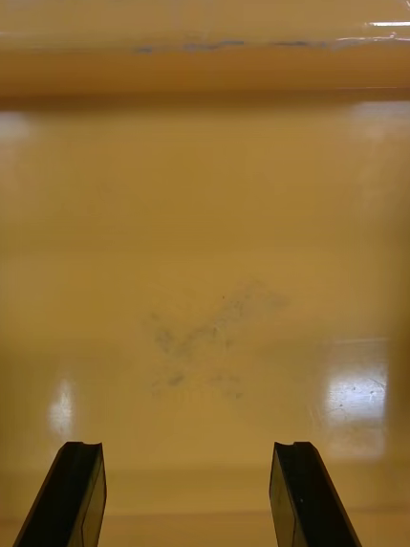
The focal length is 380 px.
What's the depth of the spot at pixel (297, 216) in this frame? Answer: Its depth is about 19.8 centimeters.
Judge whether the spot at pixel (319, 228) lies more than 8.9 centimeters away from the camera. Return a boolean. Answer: true
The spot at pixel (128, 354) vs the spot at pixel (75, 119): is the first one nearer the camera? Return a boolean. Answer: false
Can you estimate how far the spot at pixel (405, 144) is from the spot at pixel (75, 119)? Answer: That's roughly 16.3 centimeters.
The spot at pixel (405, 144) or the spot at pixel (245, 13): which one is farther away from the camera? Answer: The spot at pixel (405, 144) lies farther out.
